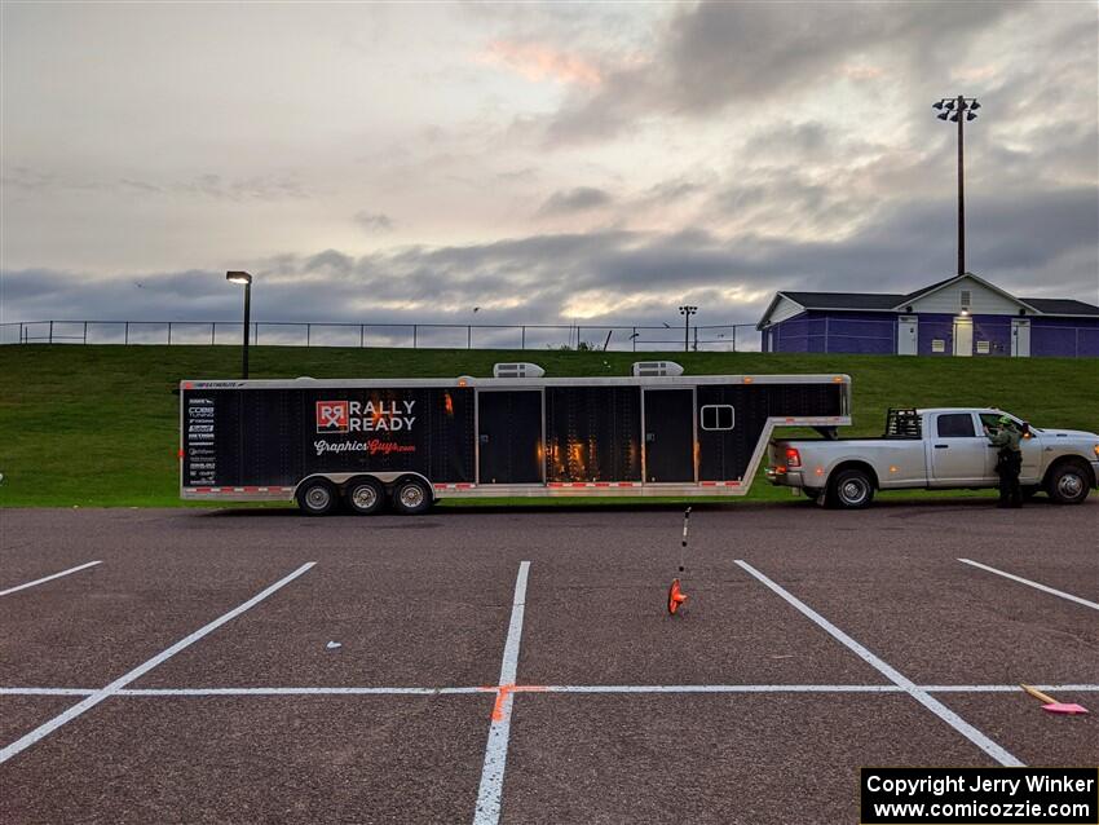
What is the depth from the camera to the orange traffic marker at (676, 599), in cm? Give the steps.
Edge pixels: (680, 579), (670, 615)
True size parallel to the image plane ≈ 34.0 cm
Size in the image = sqrt((680 - 670)^2 + (615 - 579)^2) = 37 px
Focal length ≈ 820 px
Distance = focal length * true size / size in the image = 820 * 34.0 / 37 = 753.5 cm
